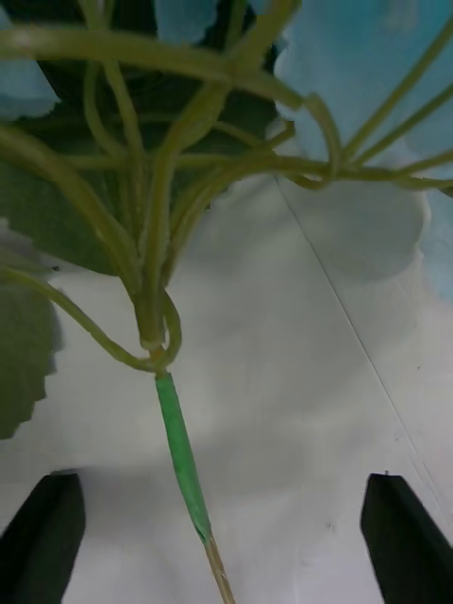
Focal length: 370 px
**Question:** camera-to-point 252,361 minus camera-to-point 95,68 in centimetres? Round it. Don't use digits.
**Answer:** three centimetres

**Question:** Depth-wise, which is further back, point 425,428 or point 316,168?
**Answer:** point 425,428

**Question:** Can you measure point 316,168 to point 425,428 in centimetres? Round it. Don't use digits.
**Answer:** nine centimetres

